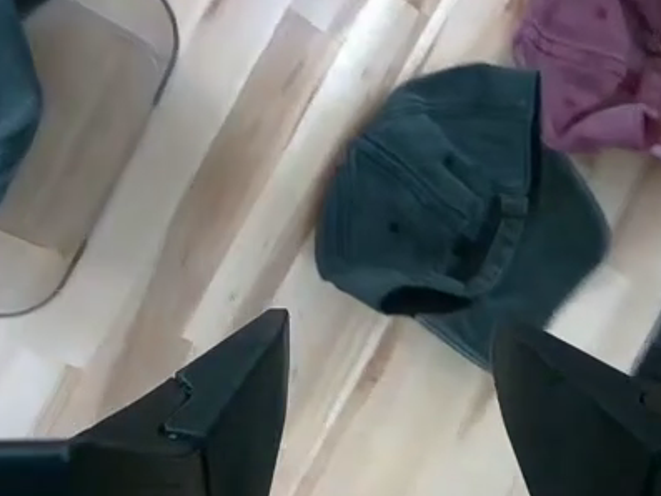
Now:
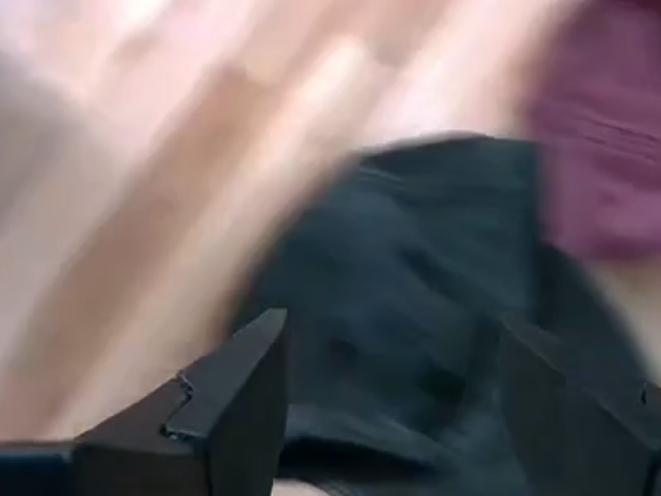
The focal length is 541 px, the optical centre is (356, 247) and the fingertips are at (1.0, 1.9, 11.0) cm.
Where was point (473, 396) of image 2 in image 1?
[492, 255]
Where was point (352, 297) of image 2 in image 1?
[404, 190]
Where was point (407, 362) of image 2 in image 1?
[443, 233]
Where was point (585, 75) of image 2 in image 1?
[560, 9]
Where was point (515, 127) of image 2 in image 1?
[511, 55]
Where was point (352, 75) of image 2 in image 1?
[389, 19]
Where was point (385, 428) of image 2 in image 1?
[433, 277]
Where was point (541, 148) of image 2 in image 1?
[531, 71]
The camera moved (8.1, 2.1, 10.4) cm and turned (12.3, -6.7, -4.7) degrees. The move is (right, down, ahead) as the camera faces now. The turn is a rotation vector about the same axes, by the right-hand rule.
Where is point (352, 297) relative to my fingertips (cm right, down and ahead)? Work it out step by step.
Same point in image 1: (404, 190)
Lens distortion: small
Corrected for the turn = (404, 190) rotated by (-12.3, 6.7, 4.7) degrees = (469, 313)
Parallax in x = 469 − 352 = 117 px
Pixels from centre = 469 − 356 = 113 px
Depth = (focal length × move right − pixels from centre × move ahead) ÷ parallax = (541 × 8.1 − 113 × 10.4) ÷ 117 = (4382.1 − 1175.2) ÷ 117 = 3206.9 ÷ 117 = 27.4 cm
Right of the camera = (x − centre x) × depth ÷ focal length = (352 − 356) × 27.4 ÷ 541 = -0.2 cm
Down from the camera = (y − centre y) × depth ÷ focal length = (297 − 247) × 27.4 ÷ 541 = 2.5 cm
From the fingertips = (right, down, depth) − fingertips = (-0.2, 2.5, 27.4) − (1.0, 1.9, 11.0) = (-1.2, 0.6, 16.4) cm
Between the fingers? no
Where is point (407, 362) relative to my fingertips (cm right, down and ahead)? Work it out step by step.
Same point in image 1: (443, 233)
Lens distortion: small
Corrected for the turn = (443, 233) rotated by (-12.3, 6.7, 4.7) degrees = (508, 362)
Parallax in x = 508 − 407 = 101 px
Pixels from centre = 508 − 356 = 152 px
Depth = (focal length × move right − pixels from centre × move ahead) ÷ parallax = (541 × 8.1 − 152 × 10.4) ÷ 101 = (4382.1 − 1580.8) ÷ 101 = 2801.3 ÷ 101 = 27.7 cm
Right of the camera = (x − centre x) × depth ÷ focal length = (407 − 356) × 27.7 ÷ 541 = 2.6 cm
Down from the camera = (y − centre y) × depth ÷ focal length = (362 − 247) × 27.7 ÷ 541 = 5.9 cm
From the fingertips = (right, down, depth) − fingertips = (2.6, 5.9, 27.7) − (1.0, 1.9, 11.0) = (1.6, 4.0, 16.7) cm
Between the fingers? no
